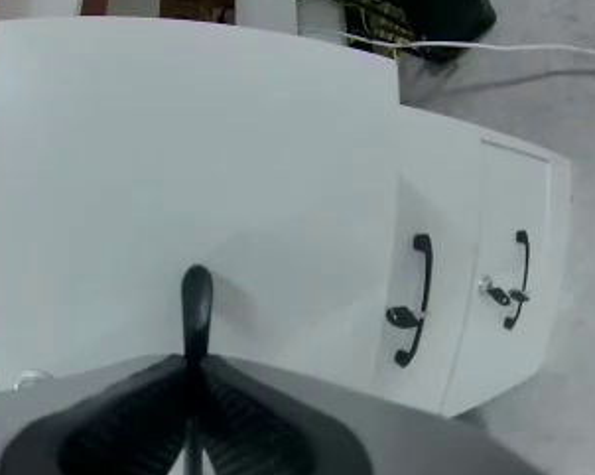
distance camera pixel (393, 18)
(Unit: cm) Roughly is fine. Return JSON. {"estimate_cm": 63}
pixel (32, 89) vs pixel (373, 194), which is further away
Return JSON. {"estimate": "pixel (373, 194)"}
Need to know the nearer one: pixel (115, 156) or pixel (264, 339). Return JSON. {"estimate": "pixel (115, 156)"}
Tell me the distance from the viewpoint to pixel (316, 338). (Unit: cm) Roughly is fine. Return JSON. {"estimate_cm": 12}
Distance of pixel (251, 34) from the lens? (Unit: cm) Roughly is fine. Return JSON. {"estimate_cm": 10}
